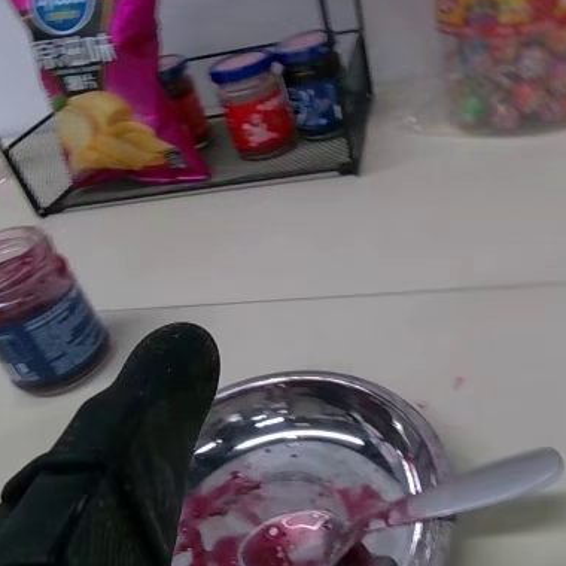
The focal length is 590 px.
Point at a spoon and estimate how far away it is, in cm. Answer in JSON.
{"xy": [292, 547], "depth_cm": 21.7}
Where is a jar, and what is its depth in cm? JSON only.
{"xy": [15, 289], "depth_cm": 29.0}
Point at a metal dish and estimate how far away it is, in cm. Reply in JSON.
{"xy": [319, 438], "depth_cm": 25.2}
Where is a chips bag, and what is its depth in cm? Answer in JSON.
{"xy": [91, 21], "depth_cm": 44.8}
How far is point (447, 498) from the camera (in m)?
0.202
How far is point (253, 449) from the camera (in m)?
0.260
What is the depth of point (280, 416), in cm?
26.1
